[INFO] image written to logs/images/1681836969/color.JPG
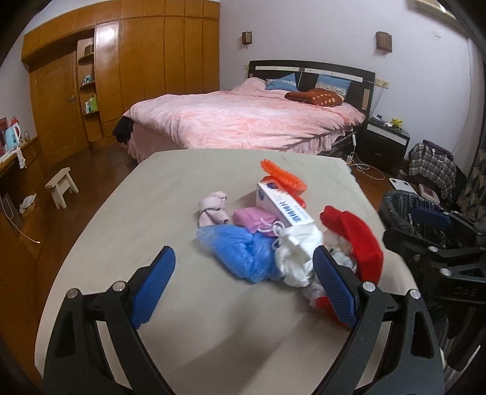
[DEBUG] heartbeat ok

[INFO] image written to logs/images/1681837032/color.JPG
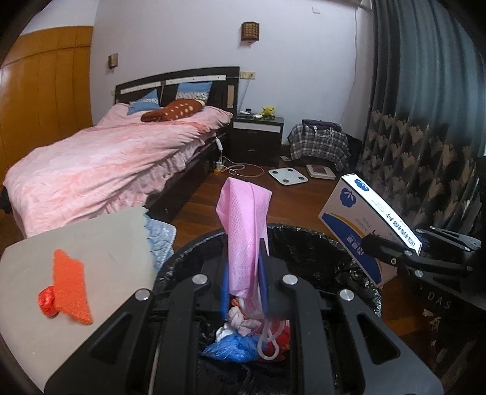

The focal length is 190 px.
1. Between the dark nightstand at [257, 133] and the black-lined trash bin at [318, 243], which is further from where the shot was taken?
The dark nightstand.
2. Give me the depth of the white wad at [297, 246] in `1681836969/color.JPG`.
About 163 mm.
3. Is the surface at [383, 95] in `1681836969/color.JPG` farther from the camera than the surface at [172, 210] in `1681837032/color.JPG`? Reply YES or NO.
YES.
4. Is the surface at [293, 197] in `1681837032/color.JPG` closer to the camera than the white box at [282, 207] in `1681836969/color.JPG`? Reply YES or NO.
NO.
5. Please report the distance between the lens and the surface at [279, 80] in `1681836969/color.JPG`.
About 2061 mm.
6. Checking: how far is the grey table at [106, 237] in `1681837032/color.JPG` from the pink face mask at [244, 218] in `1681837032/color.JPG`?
About 353 mm.
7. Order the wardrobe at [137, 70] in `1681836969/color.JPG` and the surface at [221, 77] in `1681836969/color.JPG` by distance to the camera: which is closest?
The wardrobe at [137, 70] in `1681836969/color.JPG`.
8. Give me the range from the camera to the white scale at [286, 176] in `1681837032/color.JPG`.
About 1675 mm.
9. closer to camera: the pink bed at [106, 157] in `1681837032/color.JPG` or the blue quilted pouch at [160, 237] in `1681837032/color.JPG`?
The blue quilted pouch.
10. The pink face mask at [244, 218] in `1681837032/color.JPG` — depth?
About 109 mm.
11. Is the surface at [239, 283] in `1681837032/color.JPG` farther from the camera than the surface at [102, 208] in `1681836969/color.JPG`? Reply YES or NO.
NO.
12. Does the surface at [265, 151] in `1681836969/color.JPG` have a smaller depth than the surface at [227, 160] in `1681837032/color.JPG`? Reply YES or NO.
YES.
